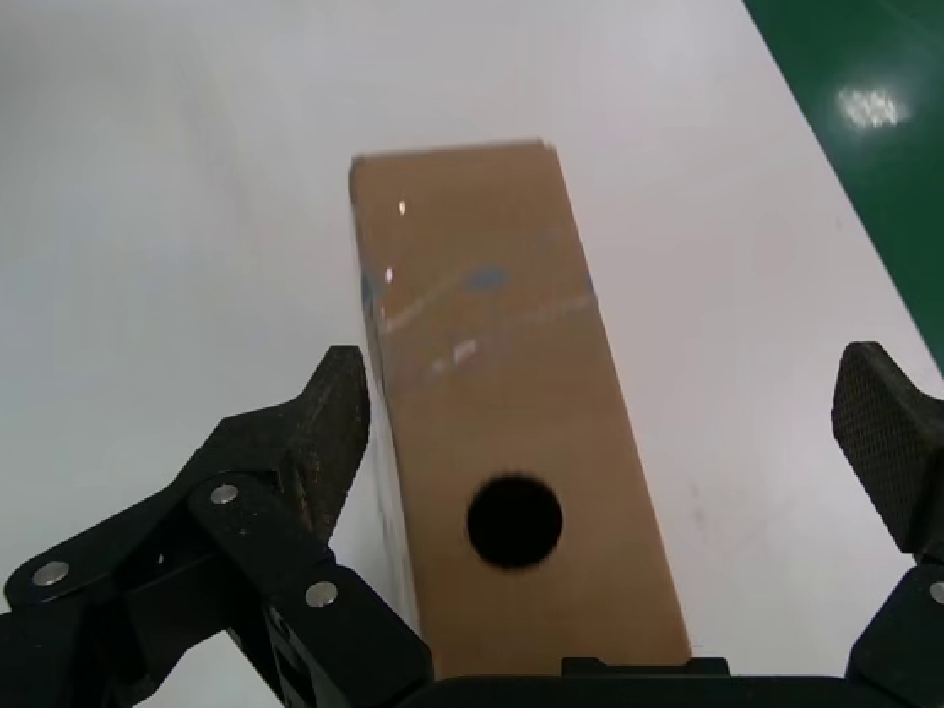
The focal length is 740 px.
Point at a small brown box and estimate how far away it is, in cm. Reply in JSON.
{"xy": [497, 377], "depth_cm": 16.0}
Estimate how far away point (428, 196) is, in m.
0.175
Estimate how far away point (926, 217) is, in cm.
116.4
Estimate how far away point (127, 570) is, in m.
0.091
